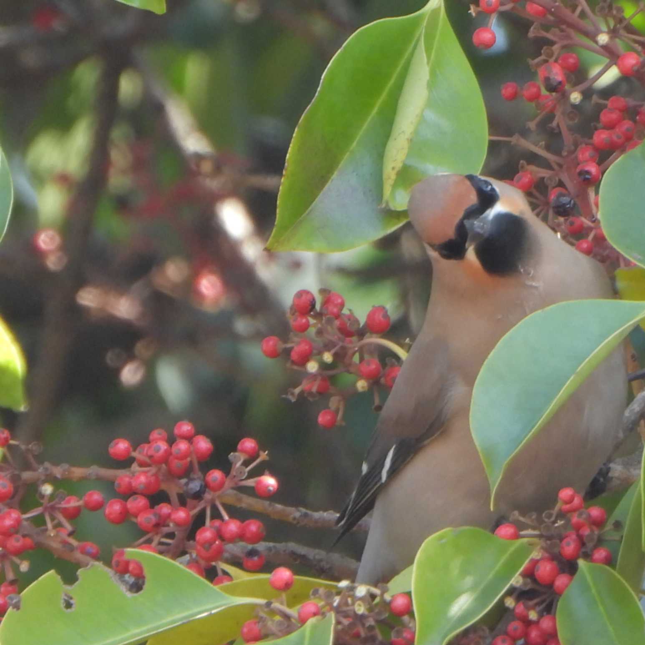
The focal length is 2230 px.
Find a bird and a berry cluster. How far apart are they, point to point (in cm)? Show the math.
Bird: pixel (450, 361), depth ≈ 80.9 cm
Berry cluster: pixel (335, 350), depth ≈ 72.4 cm
Difference in the image plane ≈ 3.8 cm
Depth difference = 80.9 - 72.4 = 8.5 cm
Total distance = √(difference in the image plane² + depth difference²) = √(3.8² + 8.5²) = 9.3 cm
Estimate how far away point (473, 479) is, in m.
0.813
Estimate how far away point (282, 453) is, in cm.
104.8
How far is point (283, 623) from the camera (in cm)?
59.0
